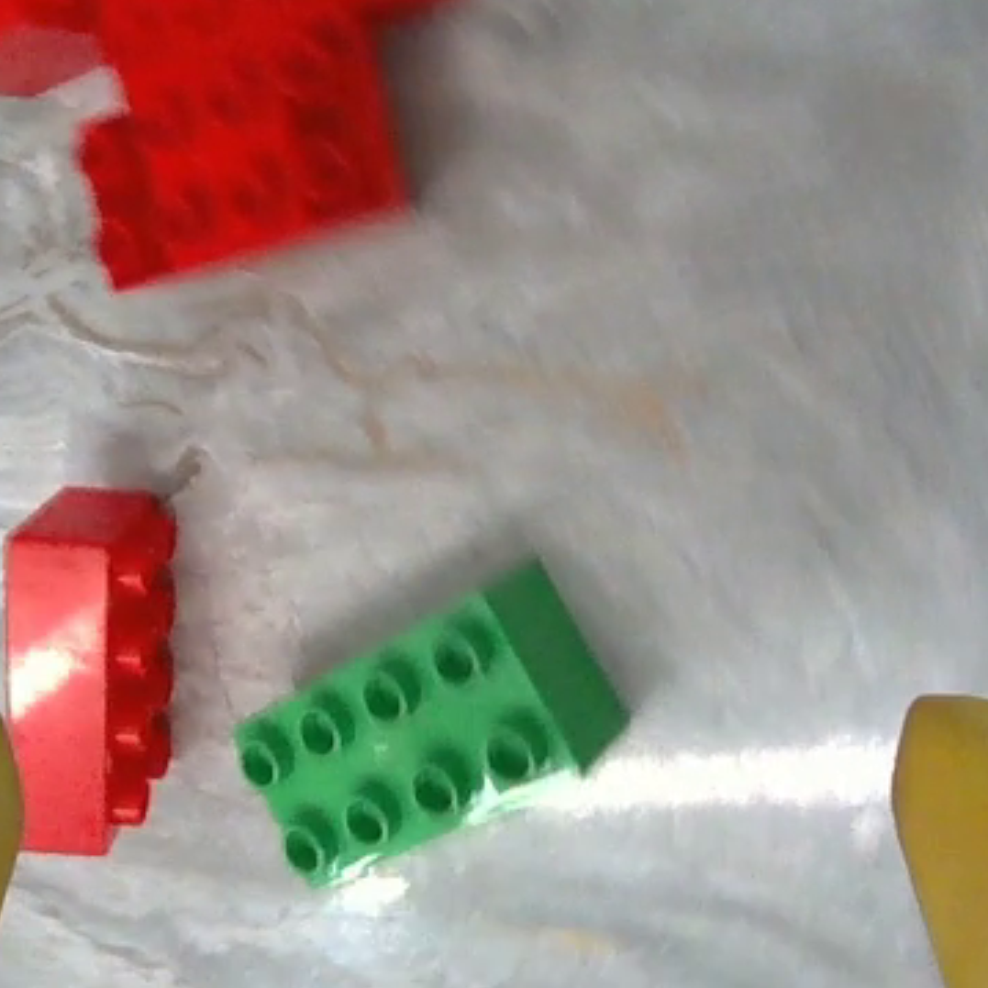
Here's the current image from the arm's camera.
**To crop away whatever lies beyond the green studded plastic brick located at [488, 705], on the side opposite the red lego located at [92, 582], which edge of the image would you trim, left or right?**
right

**In a left-right flipped copy of this picture, which side would the green studded plastic brick located at [488, 705] be on relative to the red lego located at [92, 582], left or right?**
left

